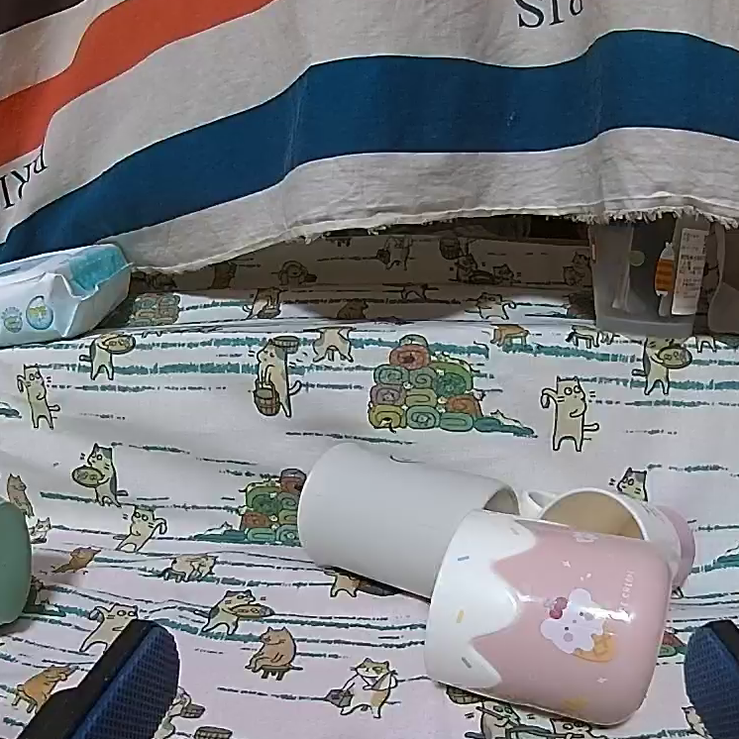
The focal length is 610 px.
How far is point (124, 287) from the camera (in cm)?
47.4
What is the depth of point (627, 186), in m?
0.319
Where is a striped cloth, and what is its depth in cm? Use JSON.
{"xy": [194, 23], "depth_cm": 35.1}
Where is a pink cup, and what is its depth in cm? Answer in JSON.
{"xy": [546, 617], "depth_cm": 22.6}
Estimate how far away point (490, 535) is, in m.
0.252
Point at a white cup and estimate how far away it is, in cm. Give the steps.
Location: (381, 519)
Edges: (386, 583), (419, 463)
Apparent size = sqrt((419 - 386)**2 + (583 - 463)**2) = 124 px
Actual size ~ 7.3 cm
Depth = focal length * actual size / apparent size = 610 * 7.3 / 124 = 35.9 cm
